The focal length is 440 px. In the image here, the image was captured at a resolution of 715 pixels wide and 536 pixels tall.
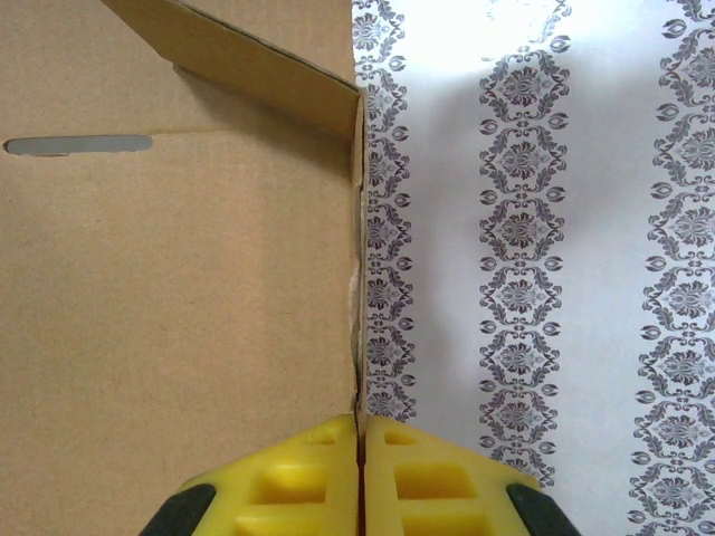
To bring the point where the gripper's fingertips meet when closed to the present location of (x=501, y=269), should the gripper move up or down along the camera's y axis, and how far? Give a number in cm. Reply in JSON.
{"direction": "up", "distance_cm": 3.8}

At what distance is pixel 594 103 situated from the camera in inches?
13.85

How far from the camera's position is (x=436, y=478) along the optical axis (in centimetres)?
7.2

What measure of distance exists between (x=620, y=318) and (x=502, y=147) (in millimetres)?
180

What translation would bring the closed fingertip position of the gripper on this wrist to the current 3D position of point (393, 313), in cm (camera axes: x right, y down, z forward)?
(3.5, 0.4, 33.9)

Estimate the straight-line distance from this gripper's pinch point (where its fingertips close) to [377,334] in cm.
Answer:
34.9

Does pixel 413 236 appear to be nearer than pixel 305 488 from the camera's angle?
No

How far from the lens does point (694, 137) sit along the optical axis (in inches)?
13.31

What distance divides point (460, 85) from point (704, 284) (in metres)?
0.259

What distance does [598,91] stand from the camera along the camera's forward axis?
34.9cm

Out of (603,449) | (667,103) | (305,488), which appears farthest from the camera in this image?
(603,449)

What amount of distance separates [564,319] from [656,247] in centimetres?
9.4

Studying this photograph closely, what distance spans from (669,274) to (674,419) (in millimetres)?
130

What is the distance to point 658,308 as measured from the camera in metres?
0.367

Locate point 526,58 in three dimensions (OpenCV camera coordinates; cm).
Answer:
(13.9, -17.6, 35.9)

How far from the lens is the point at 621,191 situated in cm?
35.9

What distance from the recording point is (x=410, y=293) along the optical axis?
0.424 m

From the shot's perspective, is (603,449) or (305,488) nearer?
(305,488)

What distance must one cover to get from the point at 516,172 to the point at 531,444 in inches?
10.12

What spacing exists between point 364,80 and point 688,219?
11.60 inches

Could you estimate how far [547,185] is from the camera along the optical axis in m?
0.373

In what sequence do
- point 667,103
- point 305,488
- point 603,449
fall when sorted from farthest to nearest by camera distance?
point 603,449 → point 667,103 → point 305,488

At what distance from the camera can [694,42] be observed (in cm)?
32.7

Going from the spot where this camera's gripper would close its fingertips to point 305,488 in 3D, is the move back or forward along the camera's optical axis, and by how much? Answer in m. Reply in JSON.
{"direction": "back", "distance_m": 0.020}

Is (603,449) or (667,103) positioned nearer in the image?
(667,103)

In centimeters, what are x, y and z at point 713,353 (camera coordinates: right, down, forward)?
(29.6, 6.7, 36.2)

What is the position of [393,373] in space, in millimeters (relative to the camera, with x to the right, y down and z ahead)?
(36, 102, 444)
